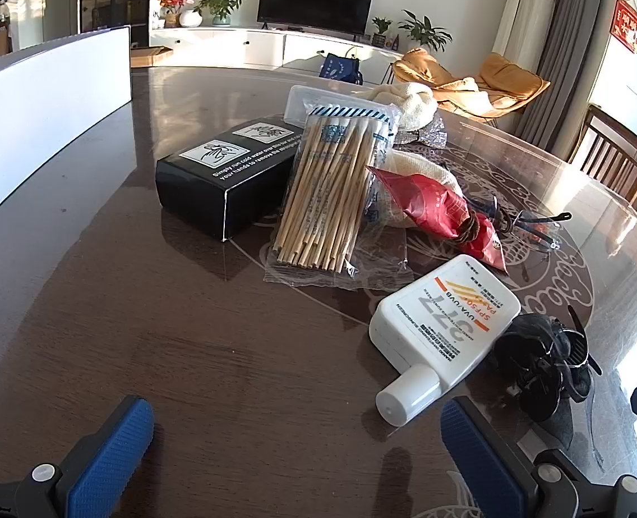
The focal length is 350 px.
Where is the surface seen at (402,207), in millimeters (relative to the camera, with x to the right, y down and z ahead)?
(41, -26, 168)

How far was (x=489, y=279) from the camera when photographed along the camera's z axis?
17.9 cm

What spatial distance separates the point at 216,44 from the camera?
8.156 feet

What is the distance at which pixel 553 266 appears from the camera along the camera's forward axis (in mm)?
250

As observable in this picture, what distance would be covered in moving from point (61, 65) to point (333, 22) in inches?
114.26

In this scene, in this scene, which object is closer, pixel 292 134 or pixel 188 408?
pixel 188 408

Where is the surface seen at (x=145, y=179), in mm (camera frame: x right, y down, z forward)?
(-126, -62, 230)

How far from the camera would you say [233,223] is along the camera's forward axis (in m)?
0.184

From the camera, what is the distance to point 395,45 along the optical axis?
2523 mm

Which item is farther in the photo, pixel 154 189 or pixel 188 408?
pixel 154 189

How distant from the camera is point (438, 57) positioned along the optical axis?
252.1 cm

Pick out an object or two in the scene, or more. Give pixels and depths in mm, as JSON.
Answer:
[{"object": "desk", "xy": [192, 360], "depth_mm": 132}, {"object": "white bottle", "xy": [444, 326], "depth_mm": 146}]

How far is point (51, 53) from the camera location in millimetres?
194

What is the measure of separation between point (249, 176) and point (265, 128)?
7.1 cm

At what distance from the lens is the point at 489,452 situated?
3.00 inches

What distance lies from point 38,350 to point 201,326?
81mm

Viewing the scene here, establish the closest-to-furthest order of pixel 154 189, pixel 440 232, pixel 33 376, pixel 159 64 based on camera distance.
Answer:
1. pixel 33 376
2. pixel 440 232
3. pixel 154 189
4. pixel 159 64

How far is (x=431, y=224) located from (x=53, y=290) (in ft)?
0.665
